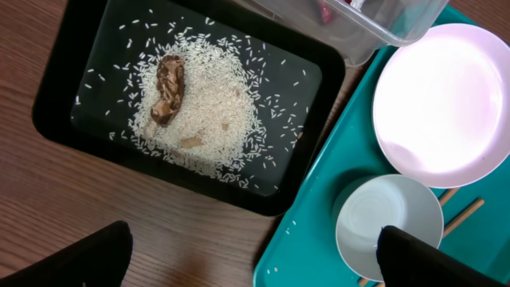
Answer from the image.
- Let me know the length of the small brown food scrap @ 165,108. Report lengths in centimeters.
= 7.4
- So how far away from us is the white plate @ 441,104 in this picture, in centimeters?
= 30.8
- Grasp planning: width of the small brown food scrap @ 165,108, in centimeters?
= 2.7
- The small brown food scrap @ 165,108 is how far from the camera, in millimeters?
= 269
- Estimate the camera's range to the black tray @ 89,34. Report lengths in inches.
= 10.5
